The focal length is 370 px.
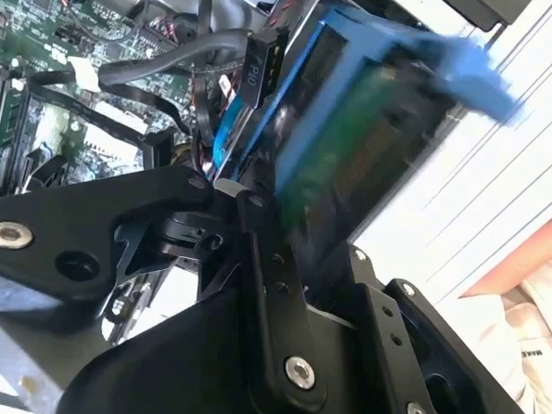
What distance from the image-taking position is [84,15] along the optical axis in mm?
282

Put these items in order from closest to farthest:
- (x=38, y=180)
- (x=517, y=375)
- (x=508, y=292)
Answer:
(x=38, y=180) → (x=517, y=375) → (x=508, y=292)

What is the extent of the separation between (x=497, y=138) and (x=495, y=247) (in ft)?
0.466

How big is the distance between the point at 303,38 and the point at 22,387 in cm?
16.3

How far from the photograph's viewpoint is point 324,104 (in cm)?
12.6

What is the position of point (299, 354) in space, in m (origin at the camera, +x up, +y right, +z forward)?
(-0.027, 0.004, 0.067)

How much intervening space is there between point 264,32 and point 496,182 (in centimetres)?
36.1

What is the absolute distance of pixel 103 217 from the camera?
0.077 meters

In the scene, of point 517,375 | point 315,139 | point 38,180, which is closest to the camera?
point 315,139

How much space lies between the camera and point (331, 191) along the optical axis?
0.111m

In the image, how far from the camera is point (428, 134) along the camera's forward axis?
8.7 centimetres

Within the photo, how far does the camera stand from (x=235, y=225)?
0.343 feet

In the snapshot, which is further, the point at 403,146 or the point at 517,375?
the point at 517,375

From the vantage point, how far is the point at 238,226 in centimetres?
10.1

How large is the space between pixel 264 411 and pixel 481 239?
434 mm

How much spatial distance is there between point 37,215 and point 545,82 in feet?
1.333

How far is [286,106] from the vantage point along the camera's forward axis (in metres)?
0.164

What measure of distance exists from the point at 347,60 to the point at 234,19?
208 millimetres

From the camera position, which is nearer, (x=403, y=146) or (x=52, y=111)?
(x=403, y=146)

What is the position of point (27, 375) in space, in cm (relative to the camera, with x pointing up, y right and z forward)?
(-2.8, -4.1, 6.0)

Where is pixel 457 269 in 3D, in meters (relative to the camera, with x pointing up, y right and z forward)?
(-0.077, 0.222, 0.445)

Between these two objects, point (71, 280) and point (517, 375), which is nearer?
point (71, 280)

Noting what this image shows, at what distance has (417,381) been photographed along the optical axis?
0.075 m
